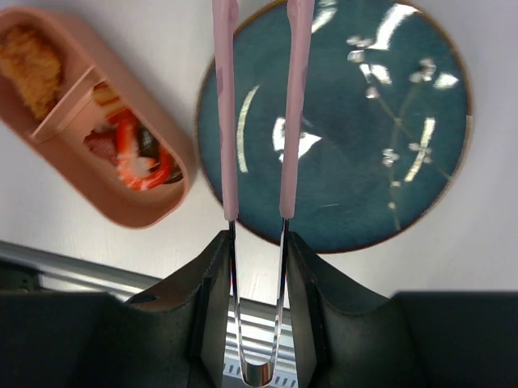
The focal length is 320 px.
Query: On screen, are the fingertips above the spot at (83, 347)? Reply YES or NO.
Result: YES
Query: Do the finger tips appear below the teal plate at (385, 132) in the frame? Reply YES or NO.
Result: YES
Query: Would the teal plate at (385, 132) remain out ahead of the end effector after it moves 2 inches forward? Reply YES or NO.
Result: YES
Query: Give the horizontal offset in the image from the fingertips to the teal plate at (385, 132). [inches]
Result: 4.1 inches to the right
